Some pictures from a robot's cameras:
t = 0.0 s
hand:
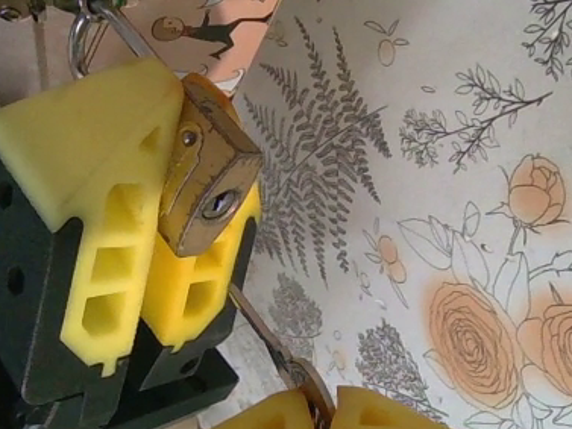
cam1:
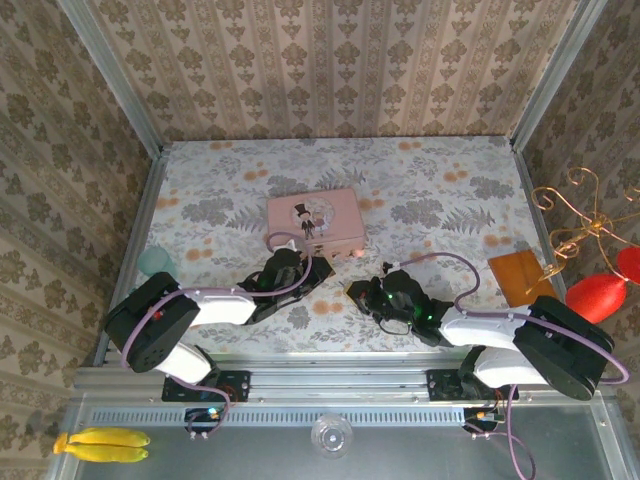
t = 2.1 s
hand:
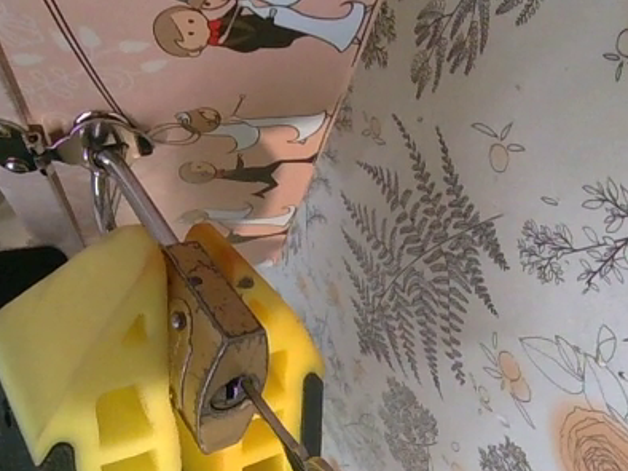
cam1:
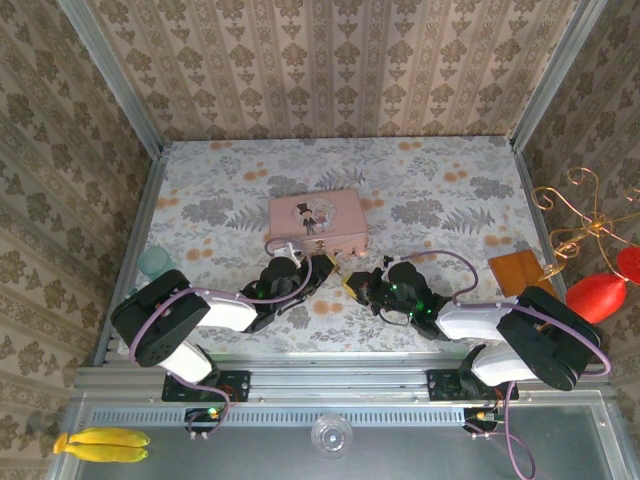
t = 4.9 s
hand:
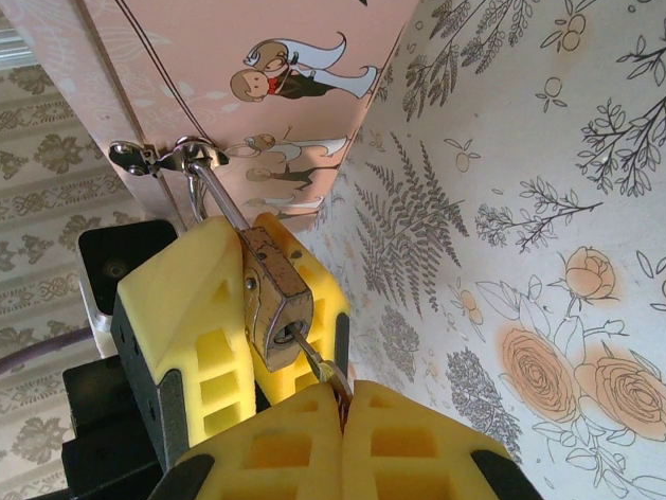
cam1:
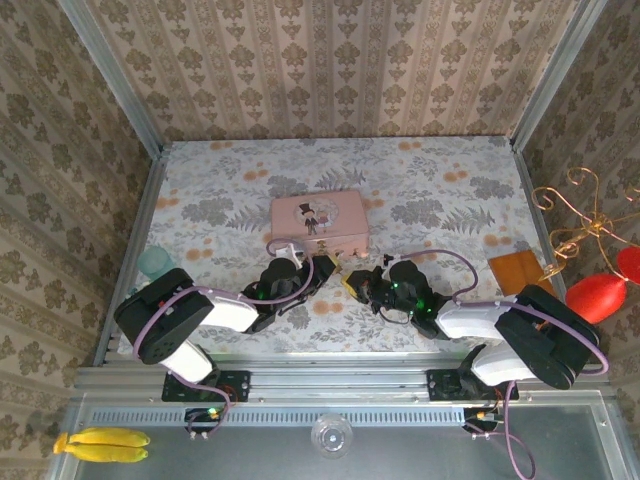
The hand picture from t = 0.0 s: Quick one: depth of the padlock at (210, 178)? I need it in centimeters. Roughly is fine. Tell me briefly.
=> The depth is 12 cm.
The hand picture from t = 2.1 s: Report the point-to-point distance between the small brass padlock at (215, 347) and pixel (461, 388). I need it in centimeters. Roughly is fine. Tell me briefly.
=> The distance is about 15 cm.
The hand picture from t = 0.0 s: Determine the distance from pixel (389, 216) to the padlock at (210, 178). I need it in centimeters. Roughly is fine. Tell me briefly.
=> Estimated: 9 cm.
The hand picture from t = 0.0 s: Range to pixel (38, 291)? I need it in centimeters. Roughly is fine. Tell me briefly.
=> About 11 cm.
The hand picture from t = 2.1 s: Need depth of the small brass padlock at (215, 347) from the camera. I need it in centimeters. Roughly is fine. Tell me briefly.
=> 10 cm, roughly.
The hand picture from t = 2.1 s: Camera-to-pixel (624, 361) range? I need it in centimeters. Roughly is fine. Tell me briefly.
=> Its depth is about 14 cm.
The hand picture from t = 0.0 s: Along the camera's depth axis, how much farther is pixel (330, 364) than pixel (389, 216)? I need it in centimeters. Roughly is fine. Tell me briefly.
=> Looks like 8 cm.
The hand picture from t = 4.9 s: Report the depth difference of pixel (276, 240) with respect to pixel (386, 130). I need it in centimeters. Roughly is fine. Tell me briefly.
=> About -11 cm.
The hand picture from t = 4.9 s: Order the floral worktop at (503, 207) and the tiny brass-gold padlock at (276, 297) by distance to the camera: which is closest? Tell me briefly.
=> The tiny brass-gold padlock, I think.
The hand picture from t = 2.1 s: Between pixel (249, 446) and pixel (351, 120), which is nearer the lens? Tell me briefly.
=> Pixel (249, 446) is closer.
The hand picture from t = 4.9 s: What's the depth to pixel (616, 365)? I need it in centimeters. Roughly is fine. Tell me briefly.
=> It's about 13 cm away.
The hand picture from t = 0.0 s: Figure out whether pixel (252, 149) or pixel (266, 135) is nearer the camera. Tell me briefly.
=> Pixel (252, 149), it seems.
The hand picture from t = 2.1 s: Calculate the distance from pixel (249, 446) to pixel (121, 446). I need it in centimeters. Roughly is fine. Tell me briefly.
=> Approximately 3 cm.
